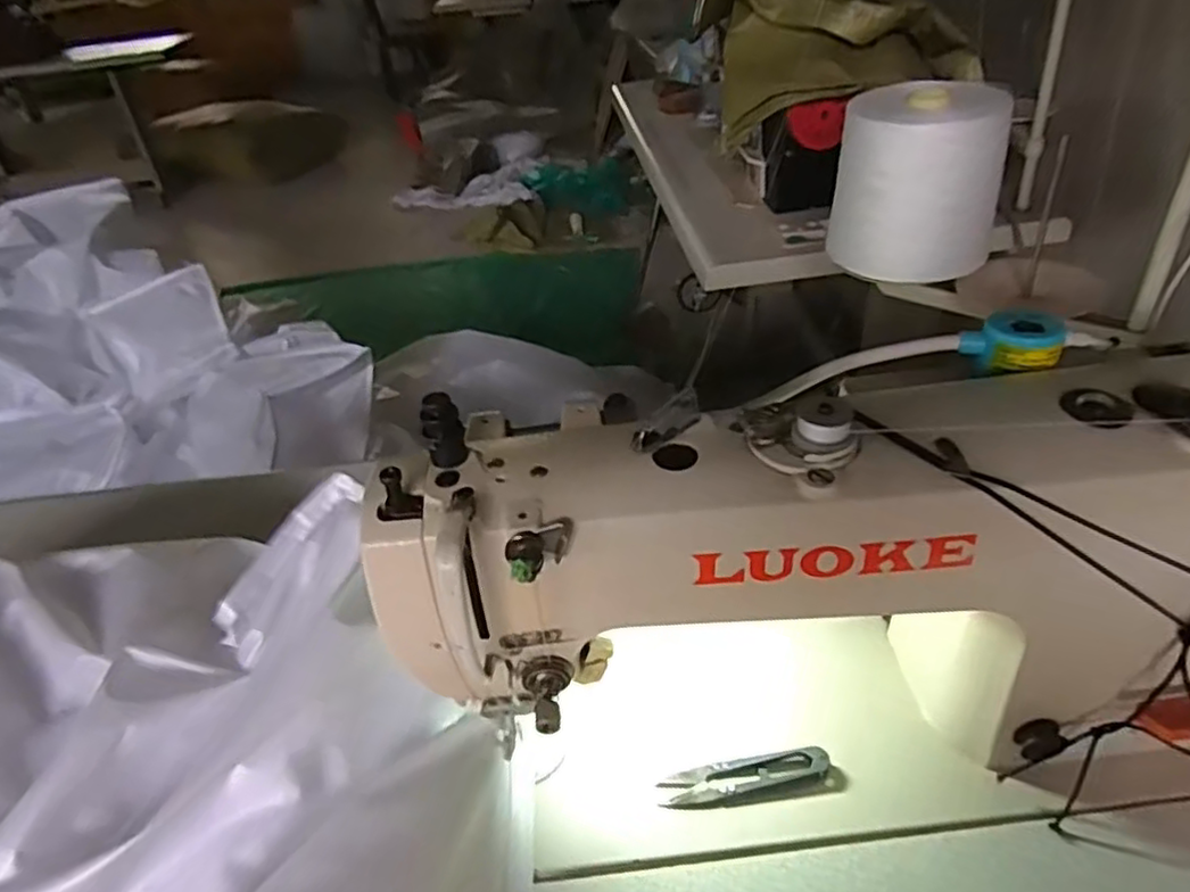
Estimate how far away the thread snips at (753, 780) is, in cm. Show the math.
Edges: (657, 797), (830, 758)
Physical size ≈ 10.6 cm
Size in the image = sqrt((830 - 657)^2 + (797 - 758)^2) = 177 px
Focal length ≈ 750 px
Depth = focal length * physical size / size in the image = 750 * 10.6 / 177 = 44.9 cm
